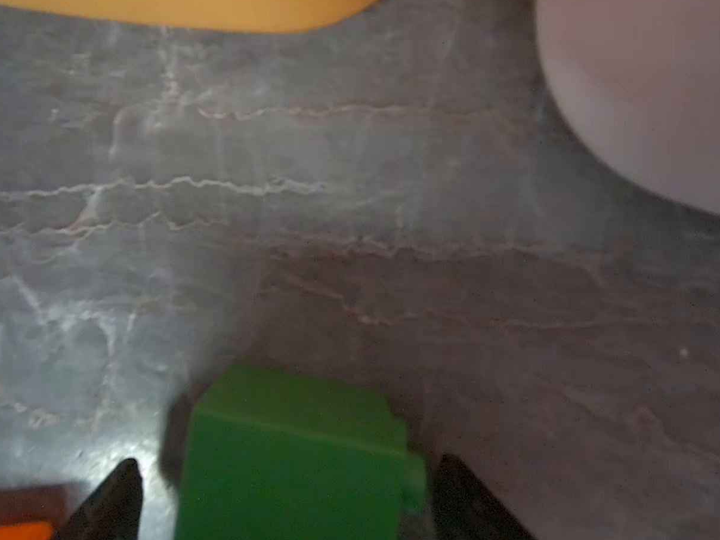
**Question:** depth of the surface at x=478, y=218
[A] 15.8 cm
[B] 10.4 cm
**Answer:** [B]

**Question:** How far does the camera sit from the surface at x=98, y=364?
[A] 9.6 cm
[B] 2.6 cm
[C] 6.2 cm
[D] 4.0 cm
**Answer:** [A]

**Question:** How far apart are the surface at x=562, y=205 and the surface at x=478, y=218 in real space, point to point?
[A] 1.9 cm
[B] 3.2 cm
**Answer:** [A]

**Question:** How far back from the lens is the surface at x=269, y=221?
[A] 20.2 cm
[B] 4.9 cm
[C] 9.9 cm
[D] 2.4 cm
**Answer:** [C]

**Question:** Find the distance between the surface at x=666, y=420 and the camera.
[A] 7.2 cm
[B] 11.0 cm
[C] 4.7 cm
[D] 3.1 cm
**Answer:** [B]

